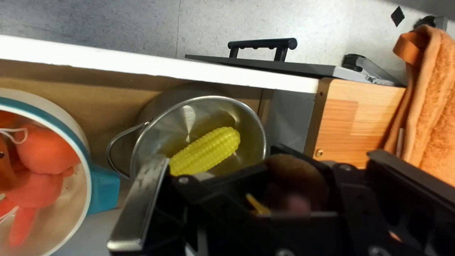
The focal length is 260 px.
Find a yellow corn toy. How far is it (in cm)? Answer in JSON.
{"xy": [209, 149], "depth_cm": 25.6}
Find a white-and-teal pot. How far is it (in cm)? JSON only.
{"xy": [81, 142], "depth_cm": 18.6}
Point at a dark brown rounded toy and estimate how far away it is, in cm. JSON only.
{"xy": [295, 170], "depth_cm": 12.5}
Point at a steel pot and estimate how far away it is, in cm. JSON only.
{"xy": [245, 106], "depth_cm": 21.4}
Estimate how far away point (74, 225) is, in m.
0.188
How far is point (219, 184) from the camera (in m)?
0.113
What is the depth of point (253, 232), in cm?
7.7
